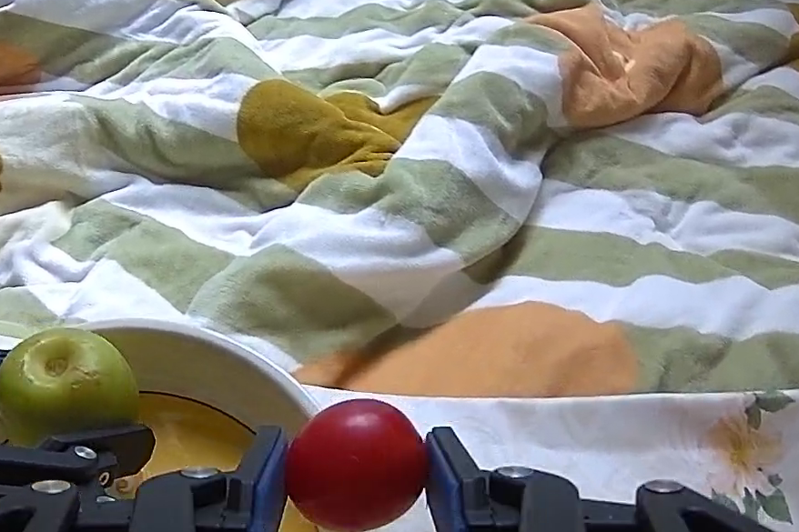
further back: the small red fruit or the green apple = the green apple
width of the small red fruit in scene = 0.029 metres
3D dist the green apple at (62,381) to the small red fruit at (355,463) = 0.115 metres
